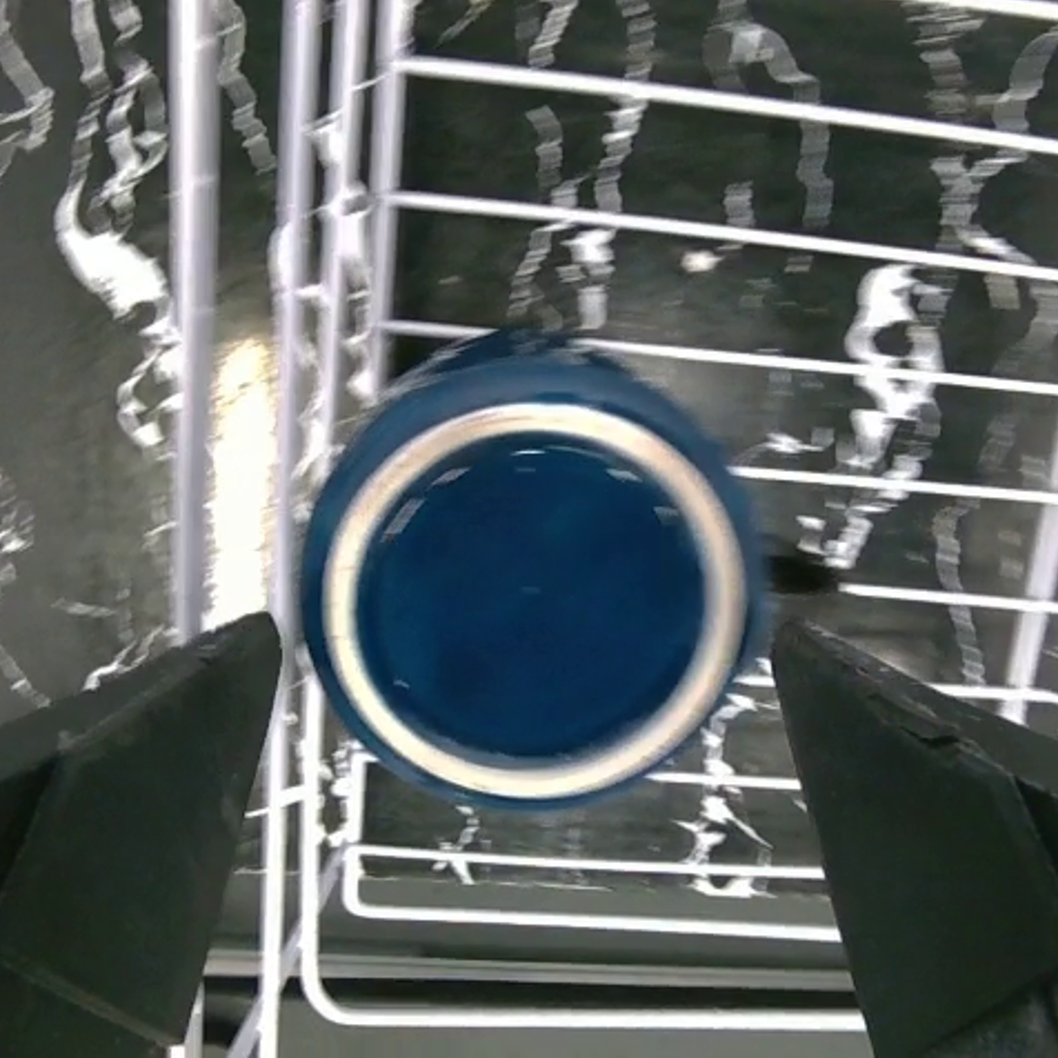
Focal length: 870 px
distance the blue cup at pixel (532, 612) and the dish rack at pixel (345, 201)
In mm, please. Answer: About 139 mm.
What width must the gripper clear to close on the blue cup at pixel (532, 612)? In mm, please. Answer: About 77 mm.
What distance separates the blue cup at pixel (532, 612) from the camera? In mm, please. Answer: About 148 mm.
